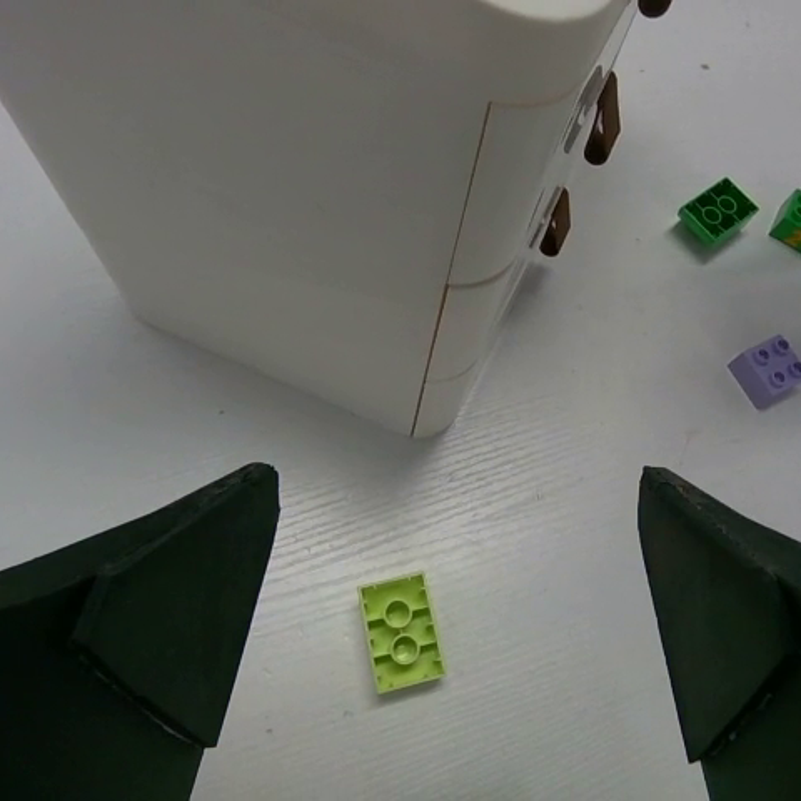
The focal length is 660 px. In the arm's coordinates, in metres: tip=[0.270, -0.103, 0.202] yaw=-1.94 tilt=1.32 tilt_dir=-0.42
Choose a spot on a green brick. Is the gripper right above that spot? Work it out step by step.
Green brick: at (396, 608)
Spot straight below the gripper: (397, 597)
Error right in the picture ≈ 0.000 m
Error up in the picture ≈ -0.004 m
Picture right, in the arm's axes = (cos(yaw), sin(yaw)) = (cos(-1.94), sin(-1.94)) = (-0.361, -0.933)
Picture up, in the arm's axes = (-sin(yaw), cos(yaw)) = (0.933, -0.361)
Move = error right × picture right + error up × picture up = 0.000 × (-0.361, -0.933) + (-0.004) × (0.933, -0.361) = (-0.004, 0.001) m
New position = tip + move = (0.270, -0.103) + (-0.004, 0.001) = (0.266, -0.102) m
Length of the move = √((-0.004)² + 0.001²) = 0.004 m
Lined up (within 0.02 m)? 0.004 < 0.02, so yes
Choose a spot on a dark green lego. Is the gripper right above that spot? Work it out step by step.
Dark green lego: at (721, 209)
Spot straight below the gripper: (397, 597)
Error right in the picture ≈ 0.195 m
Error up in the picture ≈ 0.249 m
Picture right, in the arm's axes = (cos(yaw), sin(yaw)) = (cos(-1.94), sin(-1.94)) = (-0.361, -0.933)
Picture up, in the arm's axes = (-sin(yaw), cos(yaw)) = (0.933, -0.361)
Move = error right × picture right + error up × picture up = 0.195 × (-0.361, -0.933) + 0.249 × (0.933, -0.361) = (0.162, -0.272) m
New position = tip + move = (0.270, -0.103) + (0.162, -0.272) = (0.432, -0.375) m
Length of the move = √(0.162² + (-0.272)²) = 0.317 m
Lined up (within 0.02 m)? 0.317 ≥ 0.02, so no
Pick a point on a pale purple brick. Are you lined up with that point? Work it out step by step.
Pale purple brick: at (766, 371)
Spot straight below the gripper: (397, 597)
Error right in the picture ≈ 0.210 m
Error up in the picture ≈ 0.135 m
Picture right, in the arm's axes = (cos(yaw), sin(yaw)) = (cos(-1.94), sin(-1.94)) = (-0.361, -0.933)
Picture up, in the arm's axes = (-sin(yaw), cos(yaw)) = (0.933, -0.361)
Move = error right × picture right + error up × picture up = 0.210 × (-0.361, -0.933) + 0.135 × (0.933, -0.361) = (0.050, -0.245) m
New position = tip + move = (0.270, -0.103) + (0.050, -0.245) = (0.320, -0.348) m
Length of the move = √(0.050² + (-0.245)²) = 0.250 m
Lined up (within 0.02 m)? 0.250 ≥ 0.02, so no
